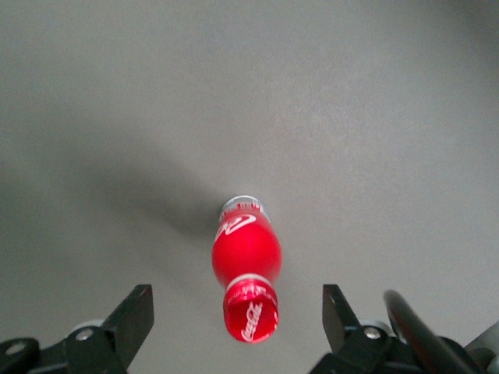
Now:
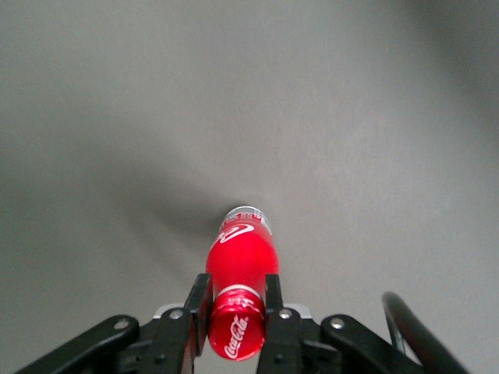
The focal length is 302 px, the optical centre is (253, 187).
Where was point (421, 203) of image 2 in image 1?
[423, 145]
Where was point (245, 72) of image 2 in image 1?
[226, 14]
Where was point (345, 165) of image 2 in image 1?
[341, 110]
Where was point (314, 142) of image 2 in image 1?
[307, 87]
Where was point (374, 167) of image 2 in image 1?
[372, 109]
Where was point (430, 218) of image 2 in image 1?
[434, 160]
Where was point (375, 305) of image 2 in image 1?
[382, 255]
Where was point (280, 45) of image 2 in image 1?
out of view
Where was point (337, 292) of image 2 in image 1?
[342, 245]
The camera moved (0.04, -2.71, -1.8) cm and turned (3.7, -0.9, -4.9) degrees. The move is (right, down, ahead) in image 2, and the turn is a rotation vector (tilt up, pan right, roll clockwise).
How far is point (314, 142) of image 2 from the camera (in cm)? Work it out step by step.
In image 1: (307, 87)
Lens distortion: small
Corrected for the turn = (307, 87) rotated by (-3.7, 0.9, 4.9) degrees = (318, 113)
Shift in y = 113 - 142 = -29 px
Pixels from centre = 113 - 187 = -74 px
Depth = (focal length × move down - pixels from centre × move ahead) / shift = (302 × (-2.71) - (-74) × (-1.8)) / (-29) = (-818.42 - 133.2) / (-29) = -951.62 / (-29) = 32.8 cm
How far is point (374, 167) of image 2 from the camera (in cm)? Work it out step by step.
In image 1: (372, 109)
Lens distortion: small
Corrected for the turn = (372, 109) rotated by (-3.7, 0.9, 4.9) degrees = (381, 140)
Shift in y = 140 - 167 = -27 px
Pixels from centre = 140 - 187 = -47 px
Depth = (focal length × move down - pixels from centre × move ahead) / shift = (302 × (-2.71) - (-47) × (-1.8)) / (-27) = (-818.42 - 84.6) / (-27) = -903.02 / (-27) = 33.4 cm
